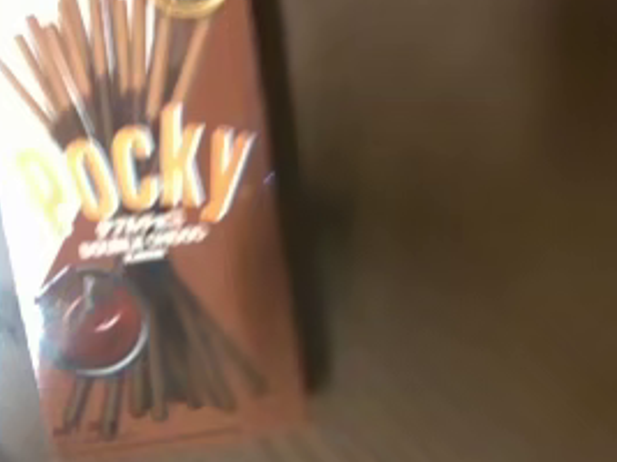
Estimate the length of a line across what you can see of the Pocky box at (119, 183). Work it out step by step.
Real size ≈ 7.4 cm
Edge pixels: (1, 203), (270, 158)
Size in pixels = √((270 - 1)² + (203 - 158)²) = 273 px
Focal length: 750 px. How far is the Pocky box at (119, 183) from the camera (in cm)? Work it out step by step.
Distance = focal length · real size / size in pixels = 750 · 7.4 / 273 = 20.3 cm
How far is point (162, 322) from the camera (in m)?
0.211
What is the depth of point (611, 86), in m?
0.233
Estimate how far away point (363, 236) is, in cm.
23.6
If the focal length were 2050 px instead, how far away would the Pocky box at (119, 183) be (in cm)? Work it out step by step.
Distance = focal length · real size / size in pixels = 2050 · 7.4 / 273 = 55.6 cm
